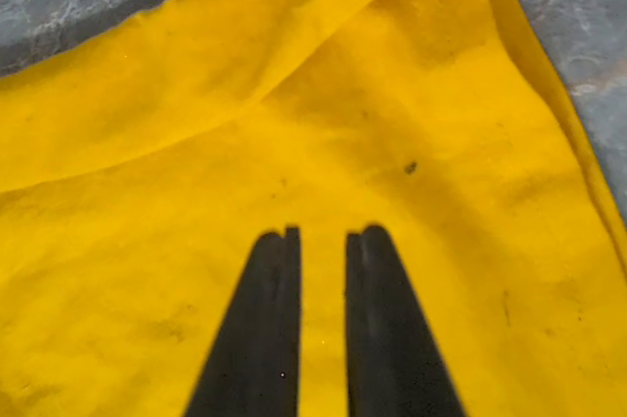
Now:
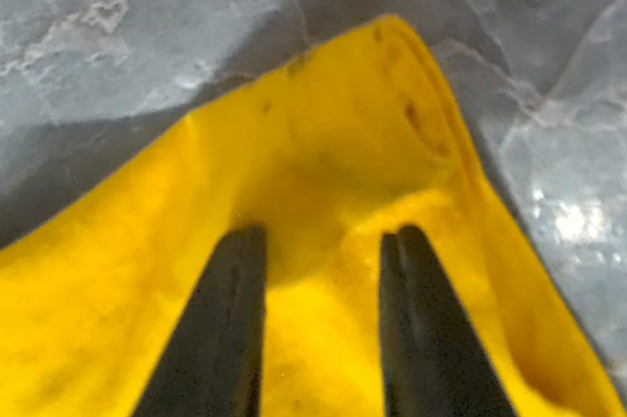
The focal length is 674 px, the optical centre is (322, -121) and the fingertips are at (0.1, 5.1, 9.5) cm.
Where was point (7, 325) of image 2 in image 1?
[194, 34]
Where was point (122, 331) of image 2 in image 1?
[258, 53]
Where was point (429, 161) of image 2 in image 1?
out of view
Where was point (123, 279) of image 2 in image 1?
[265, 13]
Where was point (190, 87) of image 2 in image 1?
out of view
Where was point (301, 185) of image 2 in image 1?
out of view
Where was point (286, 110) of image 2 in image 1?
out of view
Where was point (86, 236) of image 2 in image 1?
out of view
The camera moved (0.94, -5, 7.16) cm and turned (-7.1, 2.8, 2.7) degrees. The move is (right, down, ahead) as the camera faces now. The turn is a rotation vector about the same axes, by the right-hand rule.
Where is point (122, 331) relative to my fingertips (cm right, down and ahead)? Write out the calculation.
Same point in image 1: (258, 53)
Lens distortion: small
Corrected for the turn = (258, 53) rotated by (7.1, -2.8, -2.7) degrees = (233, -30)
Disparity in y = -30 − 331 = -361 px
Pixels from centre = -30 − (-121) = 91 px
Depth = (focal length × move down − pixels from centre × move ahead) / disparity = (674 × (-5) − 91 × 7.16) / (-361) = (-3370 − 651.56) / (-361) = -4021.56 / (-361) = 11.1 cm
Right of the camera ≈ -3.3 cm
Down from the camera ≈ 7.0 cm
Offset = (right, down, depth) − fingertips = (-3.3, 7.0, 11.1) − (0.1, 5.1, 9.5) = (-3.4, 1.9, 1.6) cm
Between the fingers? no
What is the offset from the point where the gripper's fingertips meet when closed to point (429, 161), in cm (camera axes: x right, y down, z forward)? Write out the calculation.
Same point in image 1: out of view, so can't triangulate
Depth by eye ≈ 10.3 cm
Right of the camera ≈ 1.6 cm
Down from the camera ≈ 4.0 cm
Offset = (right, down, depth) − fingertips = (1.6, 4.0, 10.3) − (0.1, 5.1, 9.5) = (1.5, -1.1, 0.8) cm
Between the fingers? maybe
